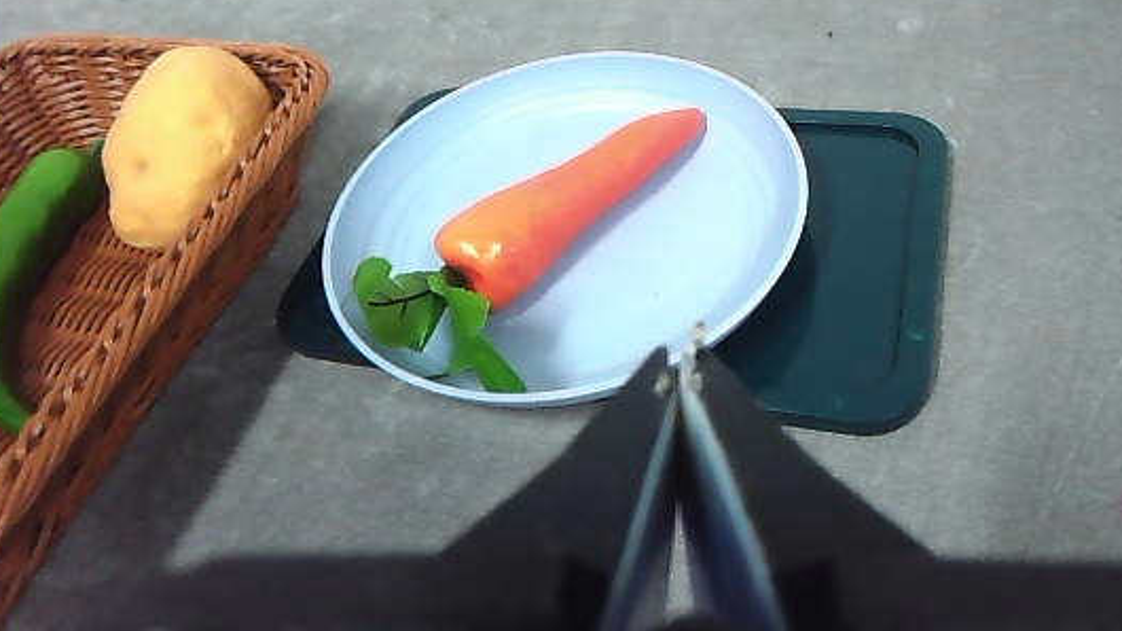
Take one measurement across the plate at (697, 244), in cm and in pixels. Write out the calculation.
Real size: about 19.8 cm
Edge pixels: (346, 331), (783, 121)
Size in the image = sqrt((783 - 346)^2 + (331 - 121)^2) = 485 px
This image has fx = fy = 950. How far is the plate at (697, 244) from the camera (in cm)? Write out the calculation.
Depth = focal length * real size / size in the image = 950 * 19.8 / 485 = 38.8 cm
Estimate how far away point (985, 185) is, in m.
0.421
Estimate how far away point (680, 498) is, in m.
0.117
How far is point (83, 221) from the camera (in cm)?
44.1
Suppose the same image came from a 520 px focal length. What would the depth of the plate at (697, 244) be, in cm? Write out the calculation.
Depth = focal length * real size / size in the image = 520 * 19.8 / 485 = 21.2 cm
